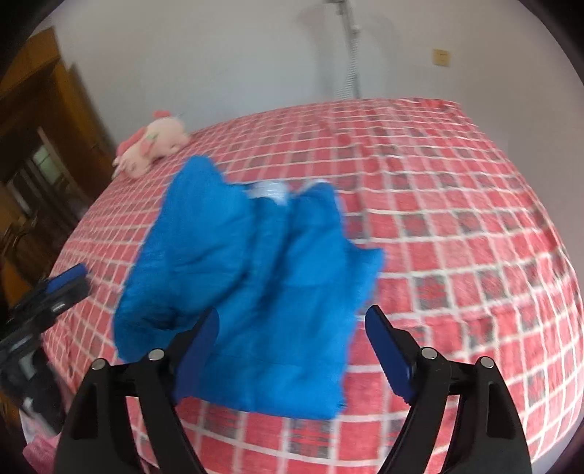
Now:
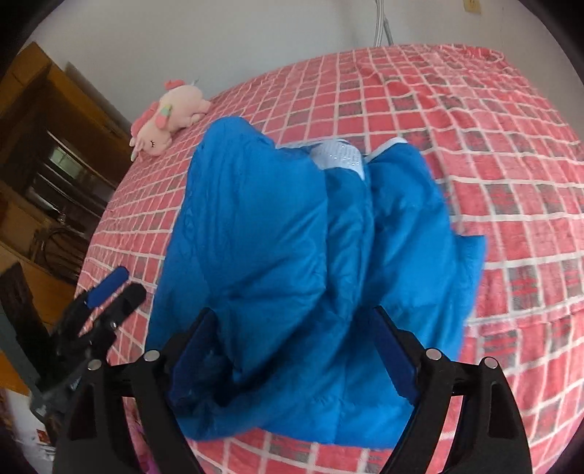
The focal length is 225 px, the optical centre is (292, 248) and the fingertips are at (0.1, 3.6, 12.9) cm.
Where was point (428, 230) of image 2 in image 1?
[322, 238]
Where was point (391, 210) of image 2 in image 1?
[300, 227]
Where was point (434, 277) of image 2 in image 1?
[323, 268]
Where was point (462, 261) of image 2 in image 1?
[356, 264]
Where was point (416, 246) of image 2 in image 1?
[311, 248]
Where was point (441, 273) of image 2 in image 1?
[329, 266]
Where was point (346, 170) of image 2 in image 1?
[266, 198]
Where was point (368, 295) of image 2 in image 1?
[275, 280]
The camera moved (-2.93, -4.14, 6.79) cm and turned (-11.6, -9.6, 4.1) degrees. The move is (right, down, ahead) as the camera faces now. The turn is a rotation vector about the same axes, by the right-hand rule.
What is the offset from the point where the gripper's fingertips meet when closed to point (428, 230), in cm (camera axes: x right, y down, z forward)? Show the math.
Same point in image 1: (322, 238)
Lens distortion: too large to triangulate
Depth by eye ≈ 12.7 cm
Right of the camera ≈ 8.9 cm
Down from the camera ≈ -1.2 cm
Offset = (right, down, depth) - fingertips = (8.9, -1.2, 12.7) - (0.1, 3.6, 12.9) = (8.8, -4.8, -0.2) cm
Would the fingertips close on that exact spot? no
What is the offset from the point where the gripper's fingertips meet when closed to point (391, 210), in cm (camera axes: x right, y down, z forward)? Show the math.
Same point in image 1: (300, 227)
Lens distortion: too large to triangulate
Depth by eye ≈ 14.2 cm
Right of the camera ≈ 6.8 cm
Down from the camera ≈ -2.6 cm
Offset = (right, down, depth) - fingertips = (6.8, -2.6, 14.2) - (0.1, 3.6, 12.9) = (6.7, -6.2, 1.3) cm
Would the fingertips close on that exact spot? no
